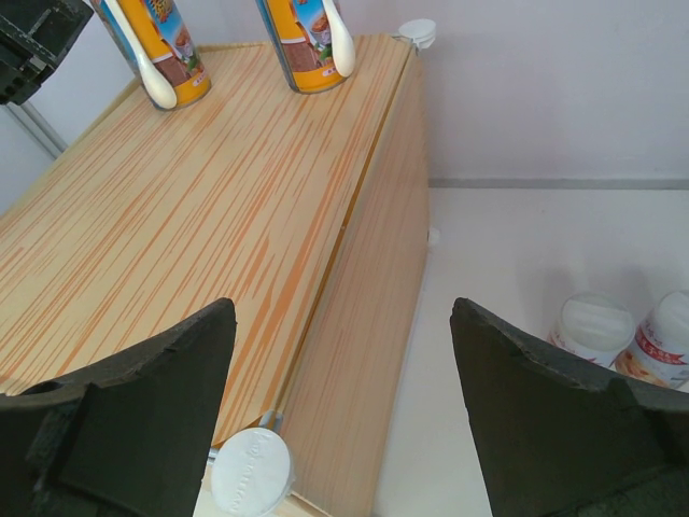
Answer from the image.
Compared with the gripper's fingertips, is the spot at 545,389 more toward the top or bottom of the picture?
Bottom.

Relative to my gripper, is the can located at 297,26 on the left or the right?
Left.

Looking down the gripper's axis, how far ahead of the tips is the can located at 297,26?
27.4 cm.

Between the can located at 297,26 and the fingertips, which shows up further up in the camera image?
The can located at 297,26.

